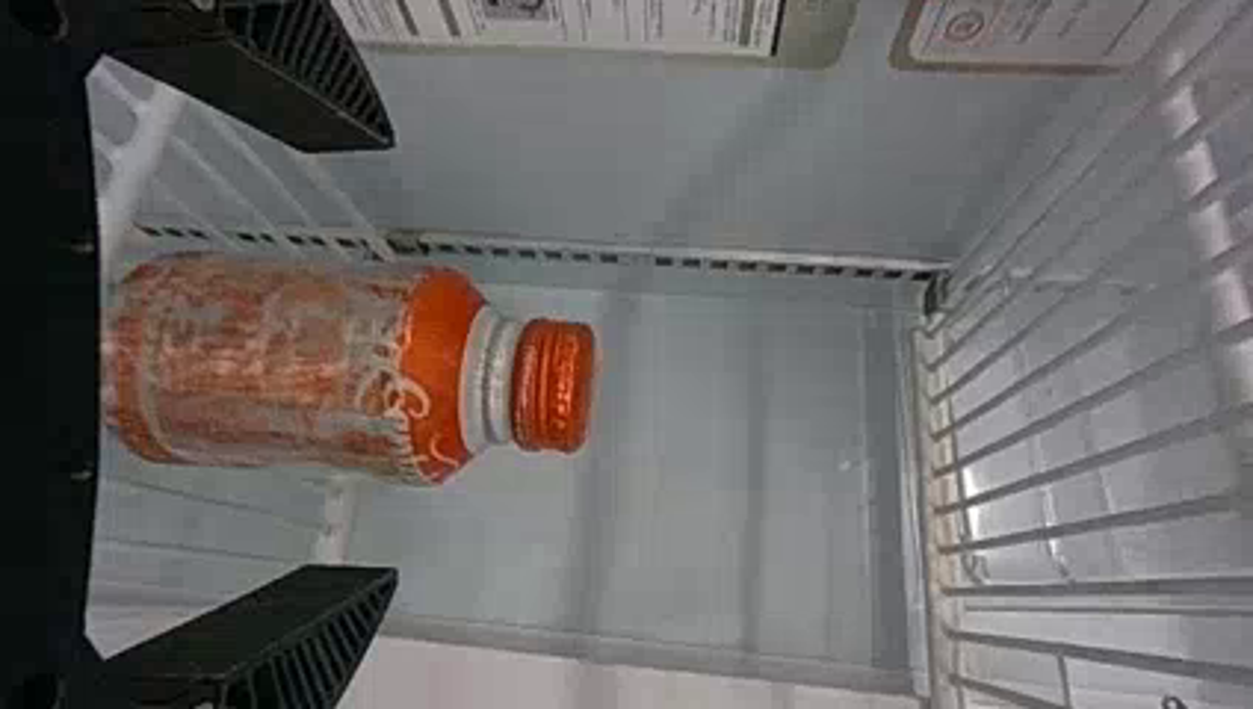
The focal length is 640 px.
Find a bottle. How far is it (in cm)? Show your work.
Location: (285, 361)
Edges: (341, 466), (354, 272)
Span in pixels = √((354 − 341)² + (466 − 272)²) = 194 px
Real span ≈ 5.2 cm
Depth = focal length × real span ÷ span in pixels = 640 × 5.2 ÷ 194 = 17.2 cm
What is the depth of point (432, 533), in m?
0.324
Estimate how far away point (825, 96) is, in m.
0.215
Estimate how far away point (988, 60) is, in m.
0.193
